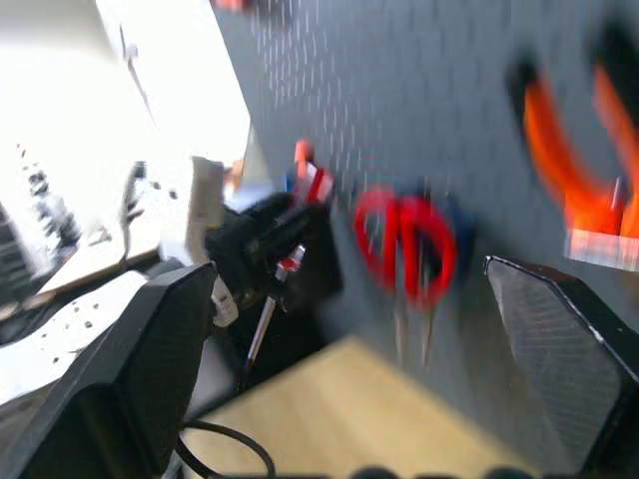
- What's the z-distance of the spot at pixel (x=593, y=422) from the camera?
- It's roughly 0.067 m from the lens.
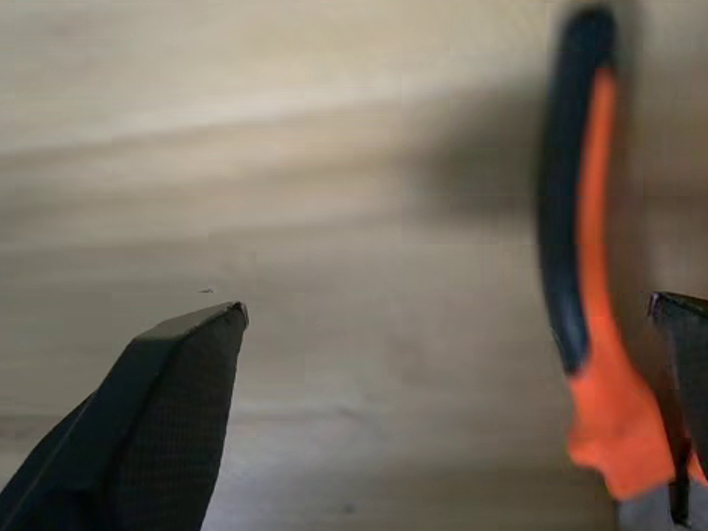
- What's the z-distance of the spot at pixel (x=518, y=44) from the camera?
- It's roughly 0.141 m from the lens.
